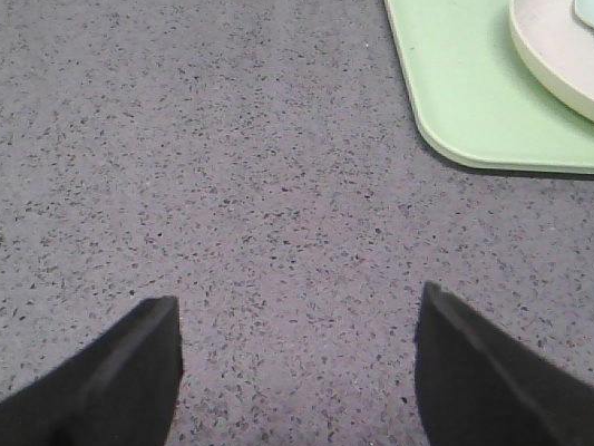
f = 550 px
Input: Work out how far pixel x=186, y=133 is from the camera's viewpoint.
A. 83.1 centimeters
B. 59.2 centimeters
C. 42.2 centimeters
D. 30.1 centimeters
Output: D
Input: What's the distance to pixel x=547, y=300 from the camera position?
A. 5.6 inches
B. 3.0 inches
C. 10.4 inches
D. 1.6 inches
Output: C
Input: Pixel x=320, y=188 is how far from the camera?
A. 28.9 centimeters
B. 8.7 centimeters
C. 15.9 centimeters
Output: A
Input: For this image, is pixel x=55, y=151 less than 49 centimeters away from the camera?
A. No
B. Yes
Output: B
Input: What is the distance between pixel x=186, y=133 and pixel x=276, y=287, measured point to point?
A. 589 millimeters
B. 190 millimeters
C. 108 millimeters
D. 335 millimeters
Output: C
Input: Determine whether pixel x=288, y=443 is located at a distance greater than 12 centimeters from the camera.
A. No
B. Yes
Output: B
